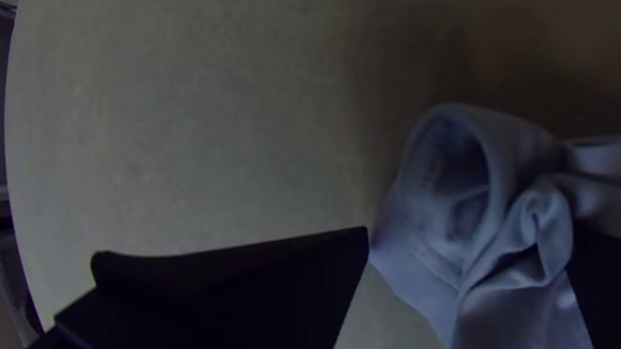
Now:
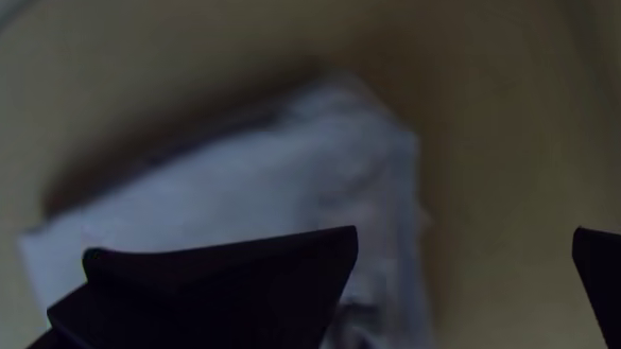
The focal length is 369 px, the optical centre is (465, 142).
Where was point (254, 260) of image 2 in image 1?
on the gripper
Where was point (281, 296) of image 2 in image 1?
on the gripper
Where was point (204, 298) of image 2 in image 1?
on the gripper
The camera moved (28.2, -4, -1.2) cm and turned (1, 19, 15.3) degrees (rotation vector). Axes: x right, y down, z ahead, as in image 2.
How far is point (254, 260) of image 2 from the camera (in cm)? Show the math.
Same point in image 1: it moves with the camera, so can't triangulate
Estimated depth ≈ 5.6 cm
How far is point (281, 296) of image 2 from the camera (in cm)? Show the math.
Same point in image 1: it moves with the camera, so can't triangulate
Estimated depth ≈ 6.4 cm
